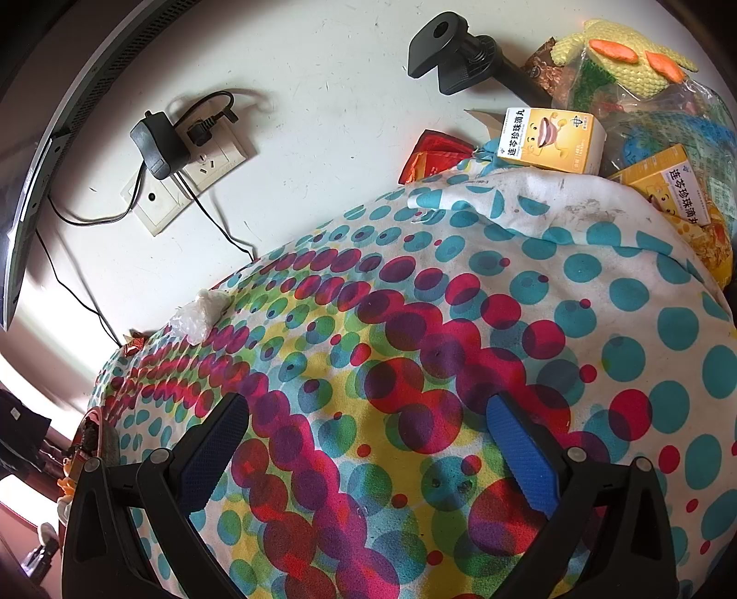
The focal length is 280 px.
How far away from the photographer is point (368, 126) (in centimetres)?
25.6

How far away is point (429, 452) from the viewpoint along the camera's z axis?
0.11 m

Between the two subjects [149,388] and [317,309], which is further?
[149,388]

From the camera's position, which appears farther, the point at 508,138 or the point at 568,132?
the point at 508,138

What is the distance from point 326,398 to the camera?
0.16 metres

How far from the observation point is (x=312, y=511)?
0.12 meters

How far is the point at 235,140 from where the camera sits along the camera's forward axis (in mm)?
240

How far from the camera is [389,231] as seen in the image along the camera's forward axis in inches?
9.79

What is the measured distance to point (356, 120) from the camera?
0.818ft

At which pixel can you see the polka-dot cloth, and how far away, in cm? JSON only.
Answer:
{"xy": [415, 323], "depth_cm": 16.7}

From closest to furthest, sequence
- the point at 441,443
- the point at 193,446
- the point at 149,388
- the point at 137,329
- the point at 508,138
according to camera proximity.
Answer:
the point at 193,446, the point at 441,443, the point at 508,138, the point at 149,388, the point at 137,329

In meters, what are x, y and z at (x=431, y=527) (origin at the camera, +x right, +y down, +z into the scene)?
(0.026, 0.086, 0.088)

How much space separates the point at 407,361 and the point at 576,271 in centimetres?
11.4

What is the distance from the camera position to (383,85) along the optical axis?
0.734 feet

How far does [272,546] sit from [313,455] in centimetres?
6.1

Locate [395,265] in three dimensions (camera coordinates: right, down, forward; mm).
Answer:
(21, -36, 211)

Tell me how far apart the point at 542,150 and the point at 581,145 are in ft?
0.11

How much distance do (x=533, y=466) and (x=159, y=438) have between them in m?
0.31
